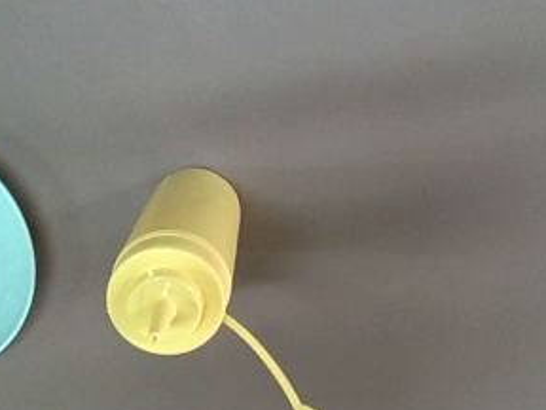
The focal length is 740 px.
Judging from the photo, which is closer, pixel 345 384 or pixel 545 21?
pixel 545 21

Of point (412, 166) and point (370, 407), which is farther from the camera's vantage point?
point (370, 407)

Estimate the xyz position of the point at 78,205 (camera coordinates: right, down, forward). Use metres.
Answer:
(-0.140, 0.001, 0.539)

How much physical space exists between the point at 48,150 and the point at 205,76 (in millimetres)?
124

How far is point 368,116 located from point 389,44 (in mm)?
51

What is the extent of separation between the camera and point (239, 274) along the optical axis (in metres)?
0.552

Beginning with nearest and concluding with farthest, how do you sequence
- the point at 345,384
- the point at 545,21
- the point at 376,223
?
1. the point at 545,21
2. the point at 376,223
3. the point at 345,384

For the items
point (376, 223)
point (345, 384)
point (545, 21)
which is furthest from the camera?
point (345, 384)

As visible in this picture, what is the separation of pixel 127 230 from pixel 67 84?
0.365 feet

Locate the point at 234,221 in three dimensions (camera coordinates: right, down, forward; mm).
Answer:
(-25, 11, 484)

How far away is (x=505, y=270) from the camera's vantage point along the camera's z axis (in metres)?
0.543

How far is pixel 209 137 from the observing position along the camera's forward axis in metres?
0.521

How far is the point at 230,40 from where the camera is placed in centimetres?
50.0

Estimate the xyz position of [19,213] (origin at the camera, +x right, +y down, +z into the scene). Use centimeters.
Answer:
(-17.5, 0.6, 52.0)

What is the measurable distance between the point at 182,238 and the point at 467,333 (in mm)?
273

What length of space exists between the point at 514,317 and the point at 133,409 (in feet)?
1.016

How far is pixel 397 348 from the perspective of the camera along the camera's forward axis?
1.856ft

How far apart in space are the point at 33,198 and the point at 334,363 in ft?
0.845

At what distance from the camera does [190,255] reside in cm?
37.6

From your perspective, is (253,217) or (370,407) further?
(370,407)

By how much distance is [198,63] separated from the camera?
505 mm

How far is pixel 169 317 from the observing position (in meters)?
0.369

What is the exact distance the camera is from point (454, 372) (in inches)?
22.50
